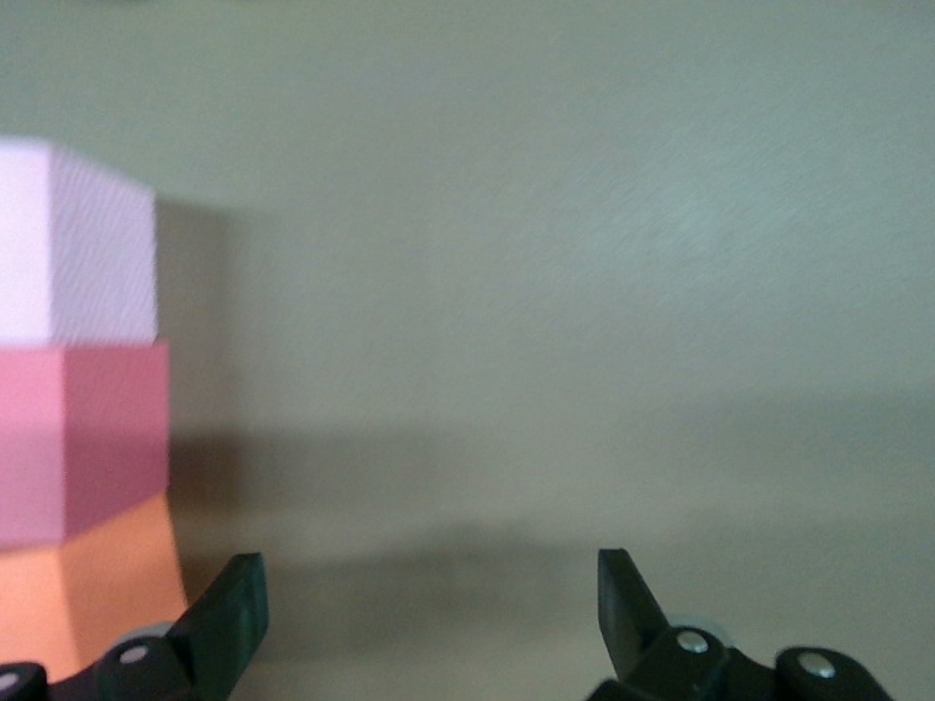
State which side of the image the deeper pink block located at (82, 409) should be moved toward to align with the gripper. right
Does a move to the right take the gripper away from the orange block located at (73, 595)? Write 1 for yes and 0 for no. 1
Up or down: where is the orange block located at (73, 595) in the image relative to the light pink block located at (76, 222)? down
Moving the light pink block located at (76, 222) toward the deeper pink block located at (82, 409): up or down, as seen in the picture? down
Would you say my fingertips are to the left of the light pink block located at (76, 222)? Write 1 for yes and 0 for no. 0
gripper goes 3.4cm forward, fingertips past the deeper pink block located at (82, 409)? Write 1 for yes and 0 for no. 1
